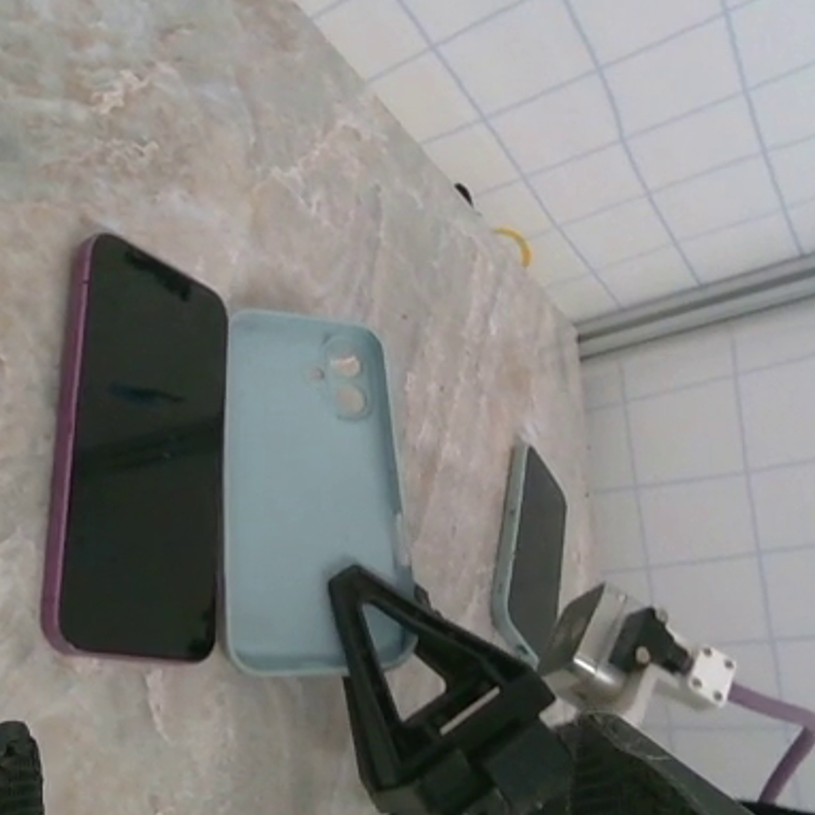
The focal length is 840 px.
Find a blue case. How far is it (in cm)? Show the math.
Position in the image: (318, 474)
Edge pixels: (225, 492), (400, 492)
Apparent size = 400 - 225 = 175 px
Physical size ≈ 7.4 cm
Depth = focal length × physical size / apparent size = 840 × 7.4 / 175 = 35.5 cm
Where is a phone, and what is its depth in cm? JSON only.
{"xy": [139, 451], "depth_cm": 28.9}
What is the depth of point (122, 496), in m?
0.279
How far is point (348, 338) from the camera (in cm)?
39.5
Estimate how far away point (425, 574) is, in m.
0.456
